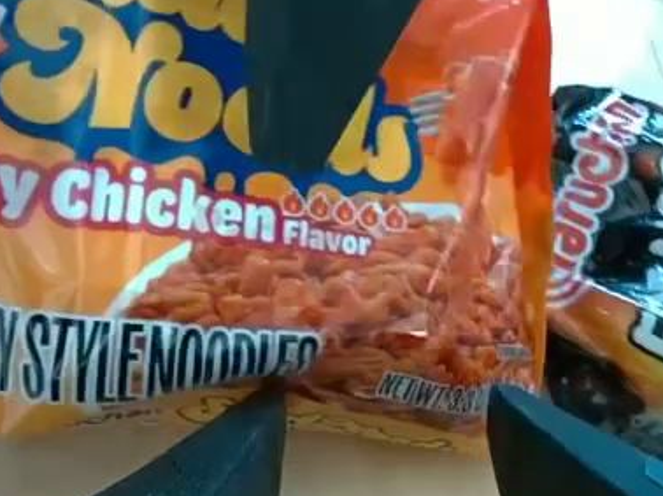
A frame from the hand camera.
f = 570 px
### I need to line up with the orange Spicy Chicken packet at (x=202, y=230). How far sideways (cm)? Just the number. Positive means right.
-3.0

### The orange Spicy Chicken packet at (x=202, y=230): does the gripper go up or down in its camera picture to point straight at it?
up

